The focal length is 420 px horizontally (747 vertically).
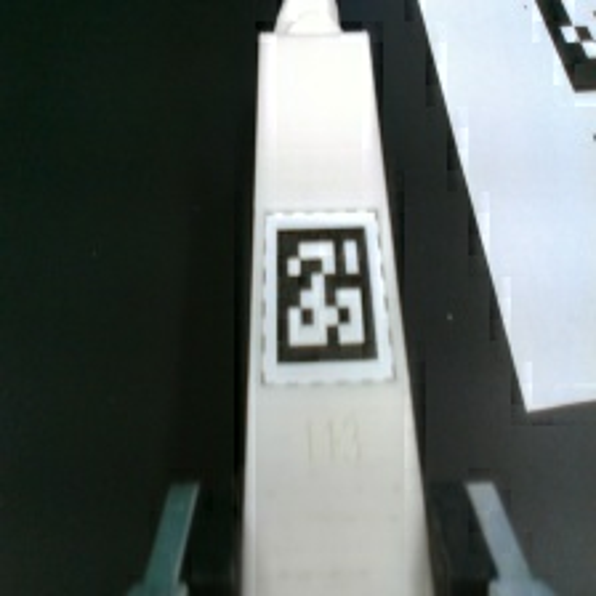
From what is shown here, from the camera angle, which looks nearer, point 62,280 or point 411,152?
point 62,280

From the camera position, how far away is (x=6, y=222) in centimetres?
13.0

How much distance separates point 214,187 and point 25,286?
5.6 cm

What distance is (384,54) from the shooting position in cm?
16.4

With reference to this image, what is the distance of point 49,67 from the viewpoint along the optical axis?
0.515 feet

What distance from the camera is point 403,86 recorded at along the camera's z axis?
0.517 feet

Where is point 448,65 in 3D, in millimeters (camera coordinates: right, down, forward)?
(56, -49, 163)

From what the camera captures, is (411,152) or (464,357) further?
(411,152)

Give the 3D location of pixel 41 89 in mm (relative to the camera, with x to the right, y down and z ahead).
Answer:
(-95, -42, 153)

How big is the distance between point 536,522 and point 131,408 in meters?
0.10

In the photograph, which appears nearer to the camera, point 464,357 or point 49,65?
point 464,357

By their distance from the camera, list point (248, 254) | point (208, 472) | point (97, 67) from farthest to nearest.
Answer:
point (97, 67) → point (248, 254) → point (208, 472)

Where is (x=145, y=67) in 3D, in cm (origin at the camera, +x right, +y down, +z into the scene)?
(-5.9, -4.8, 15.8)

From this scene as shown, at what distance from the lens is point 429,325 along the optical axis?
0.389 ft

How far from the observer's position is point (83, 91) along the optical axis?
0.15 meters

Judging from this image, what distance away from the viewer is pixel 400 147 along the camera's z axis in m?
0.15

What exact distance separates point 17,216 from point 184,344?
6.2 cm

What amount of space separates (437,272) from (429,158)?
0.03 metres

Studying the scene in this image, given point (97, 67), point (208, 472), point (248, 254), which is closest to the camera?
point (208, 472)

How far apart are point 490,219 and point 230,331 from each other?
3.30 inches

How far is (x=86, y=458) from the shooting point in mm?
103

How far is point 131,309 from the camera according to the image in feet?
0.39
